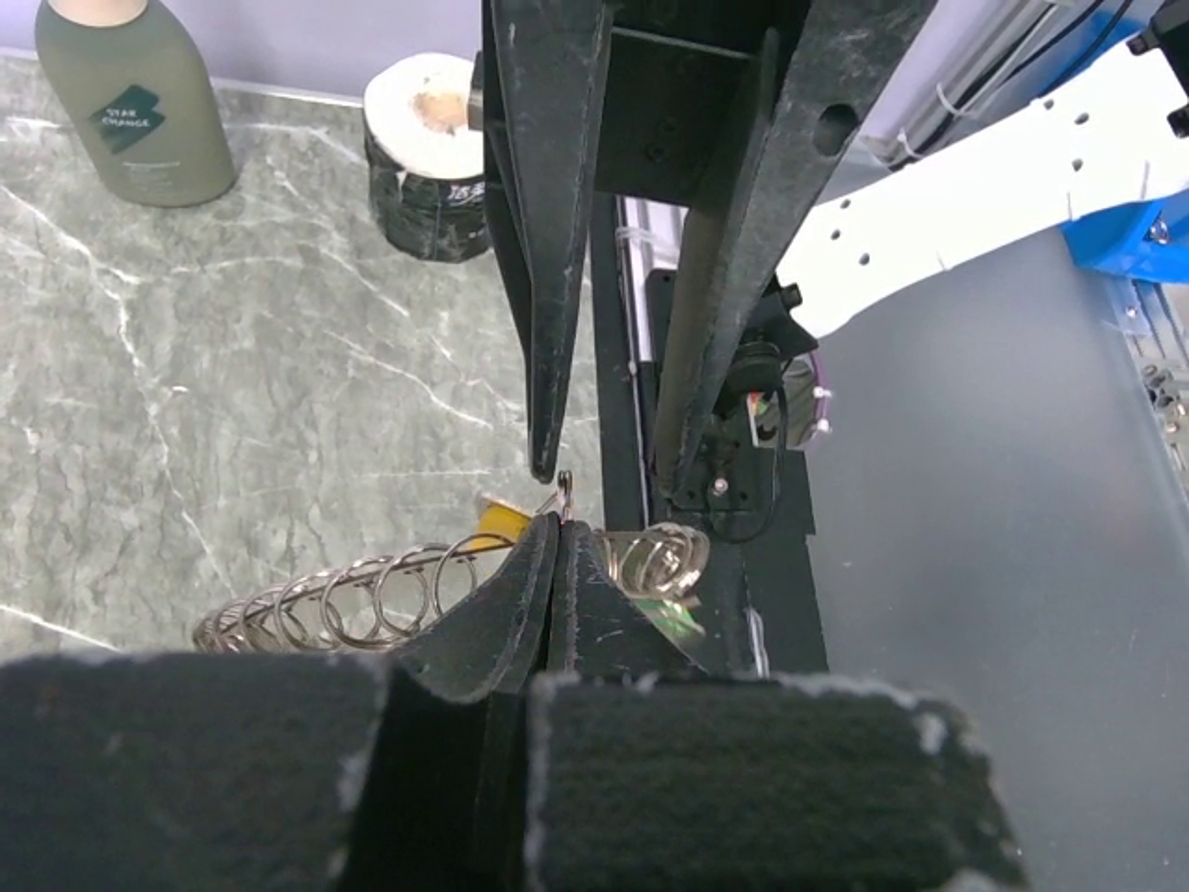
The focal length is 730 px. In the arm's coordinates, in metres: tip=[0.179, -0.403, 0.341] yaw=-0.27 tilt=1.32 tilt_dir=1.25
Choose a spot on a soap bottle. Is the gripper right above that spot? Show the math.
Soap bottle: pixel (121, 64)
Going straight down, the gripper lands at: (464, 700)
Error right in the image ~ -0.228 m
Error up in the image ~ 0.318 m
Image right, in the arm's axes = (cos(yaw), sin(yaw)) = (cos(-0.27), sin(-0.27)) = (0.964, -0.267)
Image up, in the arm's axes = (-sin(yaw), cos(yaw)) = (0.267, 0.964)
Move = error right * image right + error up * image up = -0.228 * (0.964, -0.267) + 0.318 * (0.267, 0.964) = (-0.135, 0.367) m
New position = tip + move = (0.179, -0.403) + (-0.135, 0.367) = (0.044, -0.036) m
Distance to move = sqrt((-0.135)**2 + 0.367**2) = 0.391 m
Lined up (within 0.02 m)? 0.391 >= 0.02, so no
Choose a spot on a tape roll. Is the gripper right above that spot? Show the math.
Tape roll: pixel (422, 147)
Going straight down, the gripper lands at: (464, 700)
Error right in the image ~ -0.062 m
Error up in the image ~ 0.316 m
Image right, in the arm's axes = (cos(yaw), sin(yaw)) = (cos(-0.27), sin(-0.27)) = (0.964, -0.267)
Image up, in the arm's axes = (-sin(yaw), cos(yaw)) = (0.267, 0.964)
Move = error right * image right + error up * image up = -0.062 * (0.964, -0.267) + 0.316 * (0.267, 0.964) = (0.025, 0.321) m
New position = tip + move = (0.179, -0.403) + (0.025, 0.321) = (0.204, -0.082) m
Distance to move = sqrt(0.025**2 + 0.321**2) = 0.322 m
Lined up (within 0.02 m)? 0.322 >= 0.02, so no
